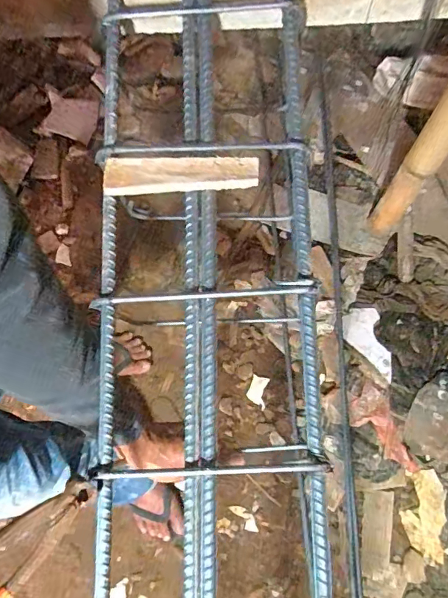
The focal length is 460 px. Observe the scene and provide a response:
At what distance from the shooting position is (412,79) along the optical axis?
1248 mm

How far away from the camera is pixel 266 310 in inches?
50.04

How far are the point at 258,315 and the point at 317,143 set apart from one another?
0.59 m

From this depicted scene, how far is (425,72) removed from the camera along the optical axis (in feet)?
4.02

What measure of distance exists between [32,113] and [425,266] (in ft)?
4.04

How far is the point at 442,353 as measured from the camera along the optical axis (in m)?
1.11

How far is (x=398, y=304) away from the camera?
1.18m

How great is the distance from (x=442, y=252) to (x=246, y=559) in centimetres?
90.0

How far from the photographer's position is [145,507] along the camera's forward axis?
42.26 inches

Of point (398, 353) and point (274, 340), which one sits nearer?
point (398, 353)

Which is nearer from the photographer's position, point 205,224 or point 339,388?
point 205,224

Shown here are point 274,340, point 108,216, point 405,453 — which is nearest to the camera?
point 108,216

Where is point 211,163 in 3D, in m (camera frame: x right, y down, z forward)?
(-0.011, -0.126, 0.439)

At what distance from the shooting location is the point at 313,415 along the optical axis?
39.6 centimetres

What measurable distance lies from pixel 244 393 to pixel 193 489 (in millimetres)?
824

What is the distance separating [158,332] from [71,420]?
2.661 feet

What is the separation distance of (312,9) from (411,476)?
1.04m

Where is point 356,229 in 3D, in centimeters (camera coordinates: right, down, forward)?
(38.1, -19.8, 131.6)

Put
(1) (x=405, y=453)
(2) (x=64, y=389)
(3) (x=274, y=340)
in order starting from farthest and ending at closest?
(3) (x=274, y=340) > (1) (x=405, y=453) > (2) (x=64, y=389)

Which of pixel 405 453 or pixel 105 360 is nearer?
pixel 105 360

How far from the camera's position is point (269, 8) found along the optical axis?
483 millimetres

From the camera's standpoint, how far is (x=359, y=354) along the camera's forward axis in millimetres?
1164

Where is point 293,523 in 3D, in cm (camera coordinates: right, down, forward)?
(17.1, 55.2, 109.1)
